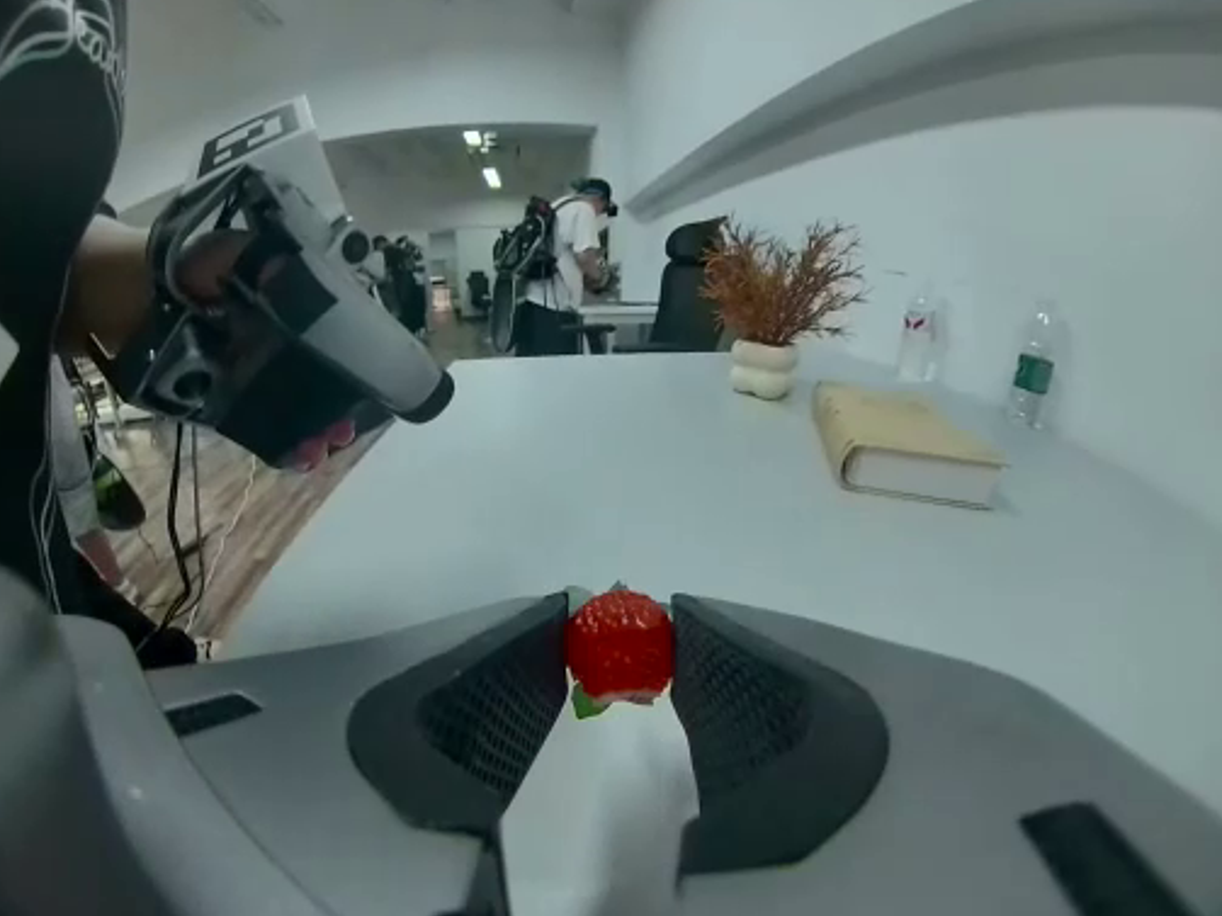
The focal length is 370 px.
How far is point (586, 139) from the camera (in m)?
2.641
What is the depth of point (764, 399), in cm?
53.2
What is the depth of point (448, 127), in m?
2.100
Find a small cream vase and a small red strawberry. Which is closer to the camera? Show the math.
Small cream vase: at (764, 372), depth: about 52.0 cm
Small red strawberry: at (618, 647), depth: about 9.5 cm
Depths: 9.5 < 52.0
Answer: small red strawberry
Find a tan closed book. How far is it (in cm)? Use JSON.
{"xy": [907, 448], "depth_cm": 27.2}
